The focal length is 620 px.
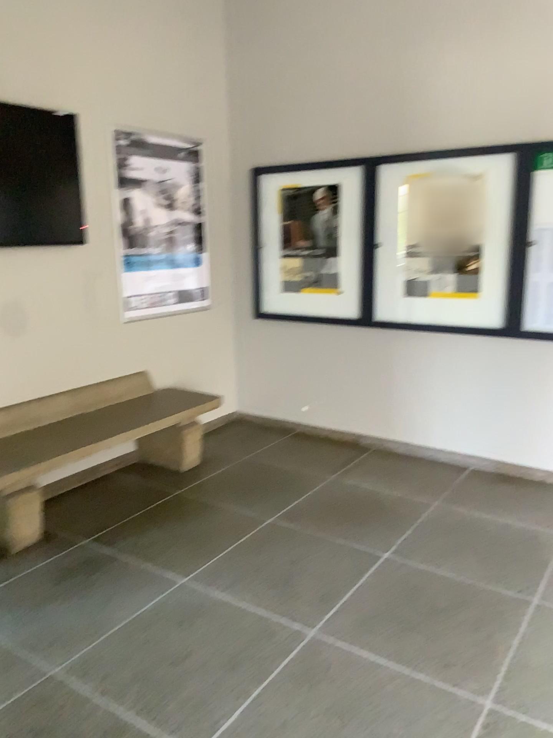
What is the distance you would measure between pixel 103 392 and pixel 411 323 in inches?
81.5

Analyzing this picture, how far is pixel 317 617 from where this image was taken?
247cm

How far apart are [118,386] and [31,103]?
5.60ft

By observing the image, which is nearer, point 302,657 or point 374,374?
point 302,657

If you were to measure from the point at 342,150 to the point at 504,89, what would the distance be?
1.09m

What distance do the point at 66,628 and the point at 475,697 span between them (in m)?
1.54

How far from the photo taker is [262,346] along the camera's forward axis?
491 cm

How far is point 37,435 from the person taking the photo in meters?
3.24

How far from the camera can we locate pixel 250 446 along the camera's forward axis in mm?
4426

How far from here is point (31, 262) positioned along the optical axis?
11.2 ft

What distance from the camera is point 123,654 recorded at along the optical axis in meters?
2.27

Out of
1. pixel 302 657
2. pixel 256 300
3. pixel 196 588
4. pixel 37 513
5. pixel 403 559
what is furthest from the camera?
pixel 256 300

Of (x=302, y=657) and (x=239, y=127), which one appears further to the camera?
(x=239, y=127)

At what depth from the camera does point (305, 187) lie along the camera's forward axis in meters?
4.42

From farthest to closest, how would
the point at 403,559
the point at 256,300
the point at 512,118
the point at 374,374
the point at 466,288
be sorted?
the point at 256,300, the point at 374,374, the point at 466,288, the point at 512,118, the point at 403,559

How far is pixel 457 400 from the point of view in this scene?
4062 millimetres

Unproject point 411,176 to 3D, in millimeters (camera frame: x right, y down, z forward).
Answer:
(880, -1190, 3961)

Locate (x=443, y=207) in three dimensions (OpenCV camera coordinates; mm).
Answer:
(1063, -967, 3885)

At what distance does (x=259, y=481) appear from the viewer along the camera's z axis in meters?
3.81

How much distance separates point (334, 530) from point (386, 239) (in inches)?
78.8

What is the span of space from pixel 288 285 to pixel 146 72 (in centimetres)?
174

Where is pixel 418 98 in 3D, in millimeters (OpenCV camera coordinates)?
(892, -1645, 3854)

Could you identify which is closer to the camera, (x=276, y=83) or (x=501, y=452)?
(x=501, y=452)
